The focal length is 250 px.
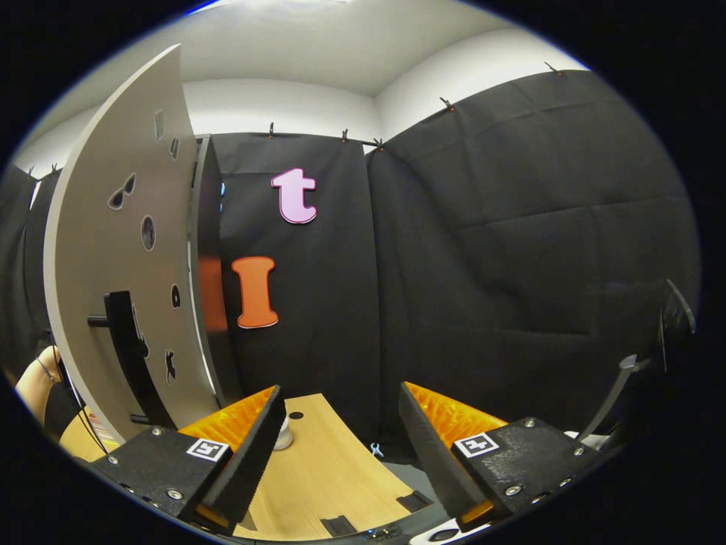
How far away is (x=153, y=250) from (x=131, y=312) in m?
0.114

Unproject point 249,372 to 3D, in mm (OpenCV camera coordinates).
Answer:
(-491, 506, 908)

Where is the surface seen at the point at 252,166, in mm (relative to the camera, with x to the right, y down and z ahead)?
(-503, -568, 954)

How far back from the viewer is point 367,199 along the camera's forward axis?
47.18 inches

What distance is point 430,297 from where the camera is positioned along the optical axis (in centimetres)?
96.0

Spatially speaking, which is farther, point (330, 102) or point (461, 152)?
point (330, 102)

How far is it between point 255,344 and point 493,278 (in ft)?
3.190

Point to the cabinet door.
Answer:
[102,250]

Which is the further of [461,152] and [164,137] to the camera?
[461,152]

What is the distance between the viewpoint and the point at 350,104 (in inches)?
72.73

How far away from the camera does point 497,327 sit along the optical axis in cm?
69.8

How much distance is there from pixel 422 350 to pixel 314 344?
481mm

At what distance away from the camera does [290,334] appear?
39.24 inches

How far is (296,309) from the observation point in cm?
101.7

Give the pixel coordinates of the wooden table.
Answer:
[321, 470]

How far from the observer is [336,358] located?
3.505 ft

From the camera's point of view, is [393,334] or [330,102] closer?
[393,334]

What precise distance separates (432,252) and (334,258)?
0.440m

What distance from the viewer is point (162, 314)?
24.6cm
